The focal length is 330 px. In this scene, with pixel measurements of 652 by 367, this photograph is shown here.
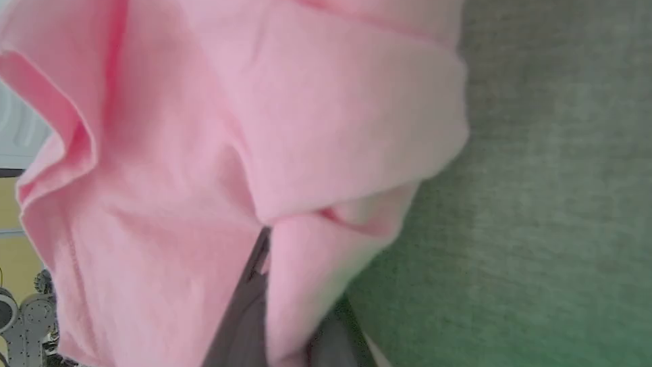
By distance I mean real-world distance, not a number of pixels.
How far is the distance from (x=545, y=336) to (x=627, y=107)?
4.8cm

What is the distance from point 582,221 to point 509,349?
0.034 m

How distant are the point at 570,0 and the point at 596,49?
0.011 m

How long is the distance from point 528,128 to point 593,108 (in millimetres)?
11

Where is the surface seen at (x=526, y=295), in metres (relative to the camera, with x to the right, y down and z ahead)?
(0.043, 0.024, 0.076)

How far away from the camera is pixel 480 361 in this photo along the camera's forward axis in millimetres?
82

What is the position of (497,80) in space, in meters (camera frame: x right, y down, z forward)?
(0.037, -0.022, 0.076)

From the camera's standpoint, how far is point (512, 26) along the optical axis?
7.3cm

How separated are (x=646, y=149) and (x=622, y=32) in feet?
0.068

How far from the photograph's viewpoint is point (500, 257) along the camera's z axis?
79mm

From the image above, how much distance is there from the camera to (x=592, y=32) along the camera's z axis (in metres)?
0.064

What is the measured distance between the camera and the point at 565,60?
0.068m

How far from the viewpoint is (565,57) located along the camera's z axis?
0.222ft

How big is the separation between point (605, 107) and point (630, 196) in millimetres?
16

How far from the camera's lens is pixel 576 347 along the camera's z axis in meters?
0.071

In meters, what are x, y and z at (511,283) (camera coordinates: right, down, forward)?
(0.041, 0.022, 0.078)

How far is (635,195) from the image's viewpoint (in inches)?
2.41

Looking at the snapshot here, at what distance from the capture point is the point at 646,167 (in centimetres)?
6.0
